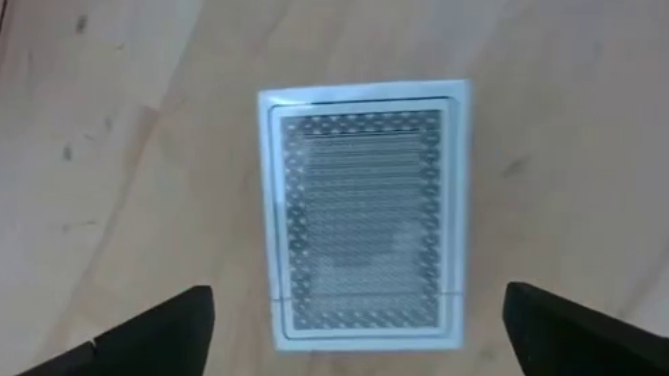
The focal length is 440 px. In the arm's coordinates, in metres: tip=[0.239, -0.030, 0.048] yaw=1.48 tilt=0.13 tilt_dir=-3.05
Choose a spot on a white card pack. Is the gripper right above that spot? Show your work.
White card pack: at (366, 218)
Going straight down, the gripper lands at: (348, 250)
Gap right in the image ≈ 0.006 m
Gap up in the image ≈ 0.011 m
Image right, in the arm's axes = (cos(yaw), sin(yaw)) = (cos(1.48), sin(1.48)) = (0.091, 0.996)
Image up, in the arm's axes = (-sin(yaw), cos(yaw)) = (-0.996, 0.091)
Move = gap right × image right + gap up × image up = 0.006 × (0.091, 0.996) + 0.011 × (-0.996, 0.091) = (-0.010, 0.007) m
Goal = tip + move = (0.239, -0.030) + (-0.010, 0.007) = (0.229, -0.023) m
Distance to move = √((-0.010)² + 0.007²) = 0.012 m
Lined up (within 0.02 m)? 0.012 < 0.02, so yes
